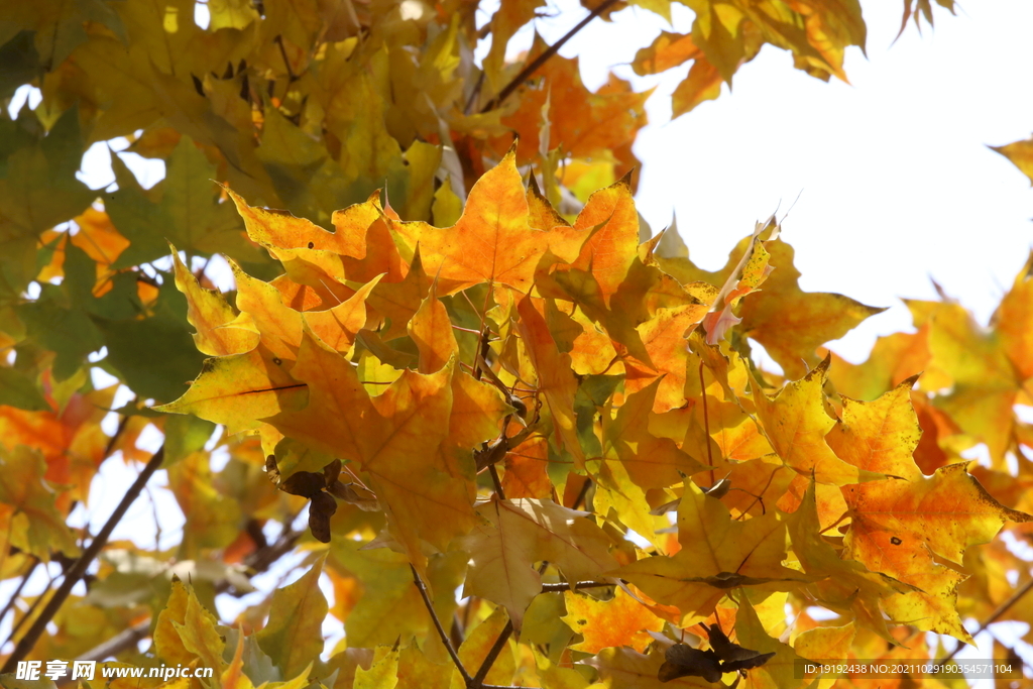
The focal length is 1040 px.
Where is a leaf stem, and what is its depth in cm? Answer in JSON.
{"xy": [705, 422], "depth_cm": 38.3}
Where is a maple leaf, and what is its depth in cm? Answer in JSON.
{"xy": [386, 440], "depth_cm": 34.0}
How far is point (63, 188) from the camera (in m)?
0.533
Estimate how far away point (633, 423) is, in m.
0.373
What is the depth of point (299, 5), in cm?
54.7
